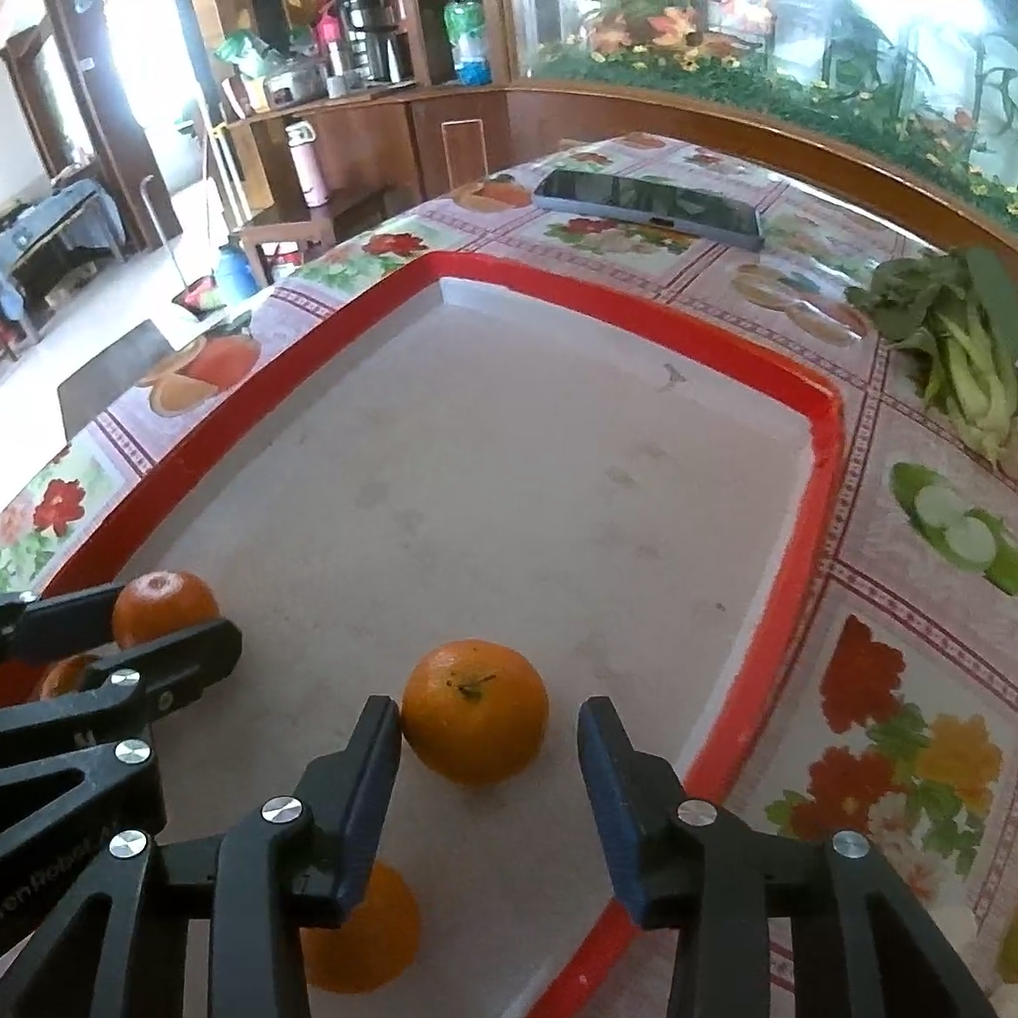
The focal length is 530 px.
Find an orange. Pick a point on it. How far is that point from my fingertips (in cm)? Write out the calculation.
Where the fingertips would meet: pixel (487, 720), depth ≈ 12.9 cm
Orange: pixel (474, 709), depth ≈ 11.5 cm
Forward = object depth - fingertip depth = 11.5 - 12.9 = -1.4 cm
Right of the fingertips ≈ -0.3 cm
Down from the fingertips ≈ -0.7 cm
Straight-line distance = √(forward² + right² + down²) = √((-1.4)² + (-0.3)² + (-0.7)²) = 1.6 cm
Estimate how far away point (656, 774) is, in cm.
8.8
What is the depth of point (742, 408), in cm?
19.0
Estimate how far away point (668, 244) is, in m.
0.277
